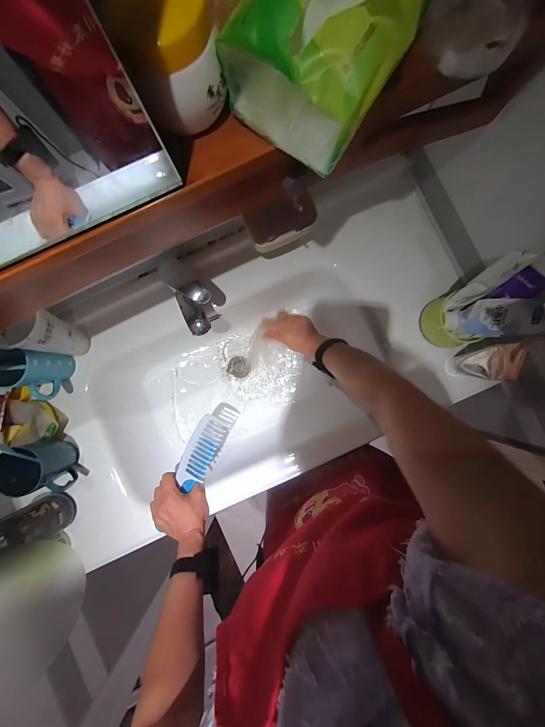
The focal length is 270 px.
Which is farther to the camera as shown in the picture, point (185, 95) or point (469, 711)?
point (185, 95)

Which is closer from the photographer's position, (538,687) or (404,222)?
(538,687)

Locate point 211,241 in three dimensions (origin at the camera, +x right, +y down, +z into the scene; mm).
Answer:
(-123, -245, 534)

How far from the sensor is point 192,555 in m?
0.457

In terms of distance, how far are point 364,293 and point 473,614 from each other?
54.5 centimetres

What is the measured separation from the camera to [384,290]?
59.1 cm

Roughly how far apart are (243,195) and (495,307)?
0.443 m

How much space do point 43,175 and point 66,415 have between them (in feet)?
1.585

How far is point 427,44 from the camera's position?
0.213 m

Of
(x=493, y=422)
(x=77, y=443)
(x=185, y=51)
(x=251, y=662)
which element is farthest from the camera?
(x=493, y=422)

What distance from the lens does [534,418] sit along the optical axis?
21.13 inches

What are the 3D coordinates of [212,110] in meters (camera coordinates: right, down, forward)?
(-0.045, -0.190, 0.200)

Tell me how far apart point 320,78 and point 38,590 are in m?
0.795

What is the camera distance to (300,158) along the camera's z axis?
21.4 cm

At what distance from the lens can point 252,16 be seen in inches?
6.19

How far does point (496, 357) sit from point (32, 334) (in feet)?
2.445

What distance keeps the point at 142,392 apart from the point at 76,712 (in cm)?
58.6

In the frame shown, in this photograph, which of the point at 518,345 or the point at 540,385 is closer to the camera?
the point at 518,345

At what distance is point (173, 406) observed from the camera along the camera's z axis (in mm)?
680

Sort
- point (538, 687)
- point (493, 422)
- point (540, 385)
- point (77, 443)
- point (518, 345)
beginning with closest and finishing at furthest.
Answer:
point (538, 687) < point (518, 345) < point (540, 385) < point (77, 443) < point (493, 422)

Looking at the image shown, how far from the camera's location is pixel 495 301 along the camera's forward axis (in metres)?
0.444

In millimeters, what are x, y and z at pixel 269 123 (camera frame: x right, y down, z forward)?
(-3, -183, 203)

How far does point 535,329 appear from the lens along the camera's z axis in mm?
389
